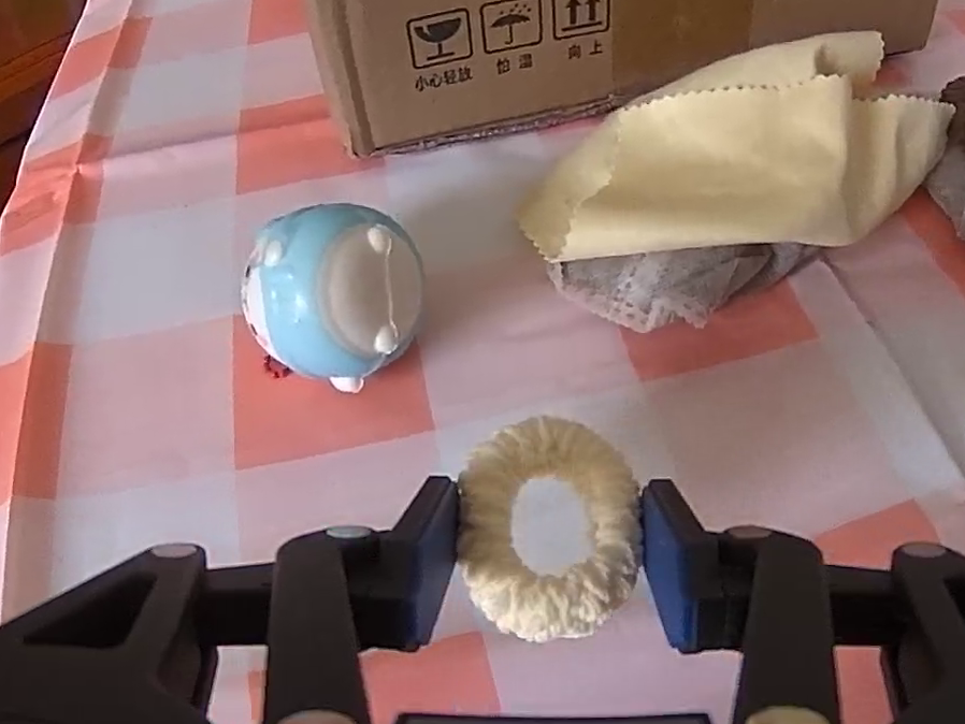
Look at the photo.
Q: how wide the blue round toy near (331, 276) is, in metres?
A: 0.045 metres
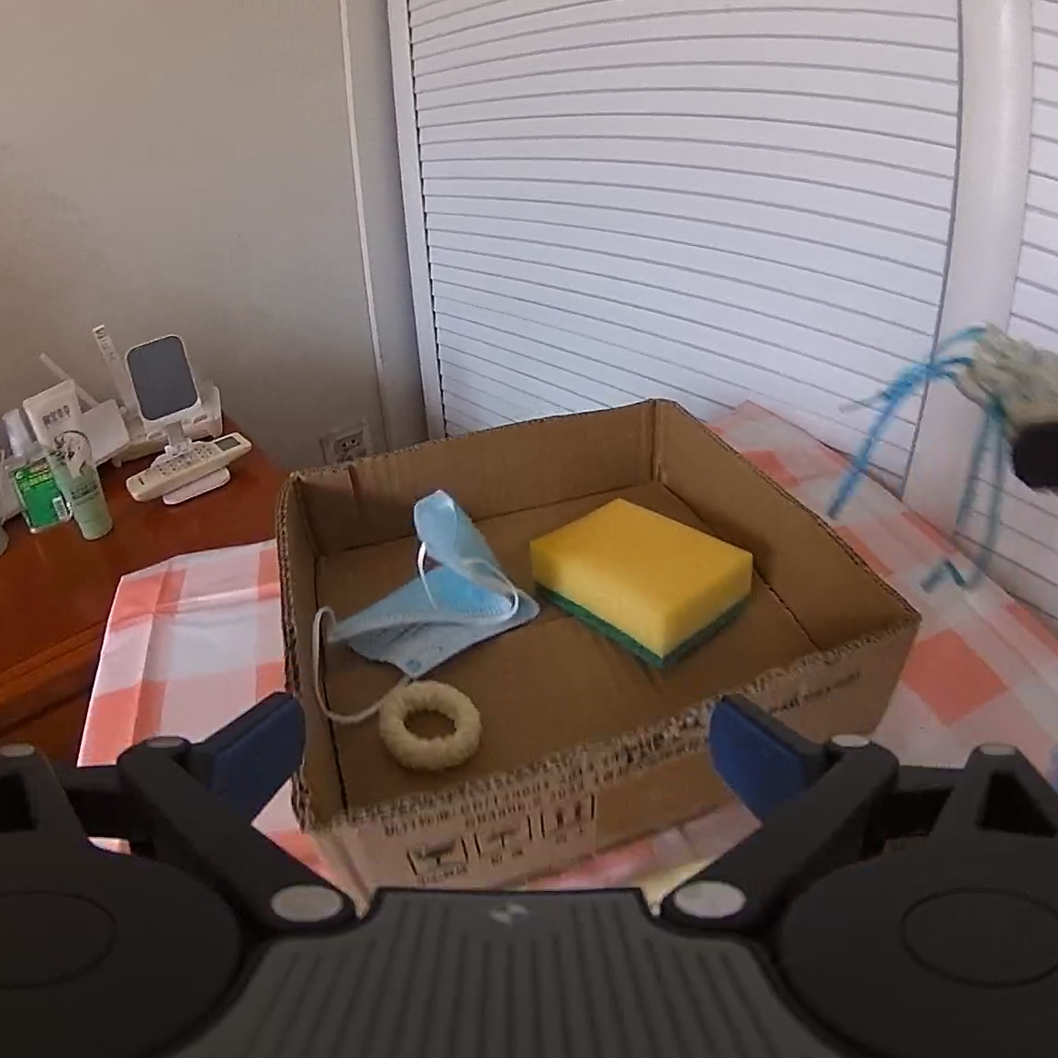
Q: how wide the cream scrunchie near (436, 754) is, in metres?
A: 0.044 metres
